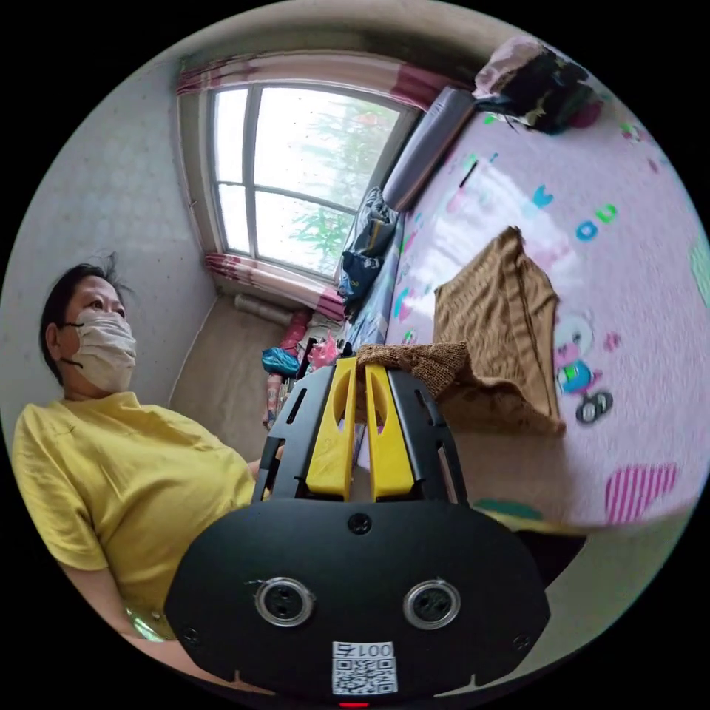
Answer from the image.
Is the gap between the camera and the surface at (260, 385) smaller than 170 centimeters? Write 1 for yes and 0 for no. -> 0
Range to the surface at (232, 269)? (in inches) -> About 101 inches.
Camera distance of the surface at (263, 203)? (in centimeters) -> About 196 centimeters.
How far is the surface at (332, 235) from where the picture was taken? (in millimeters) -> About 2360 millimeters.
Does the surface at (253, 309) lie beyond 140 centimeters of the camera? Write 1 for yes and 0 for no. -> 1
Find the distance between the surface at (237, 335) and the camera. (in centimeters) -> About 332 centimeters.
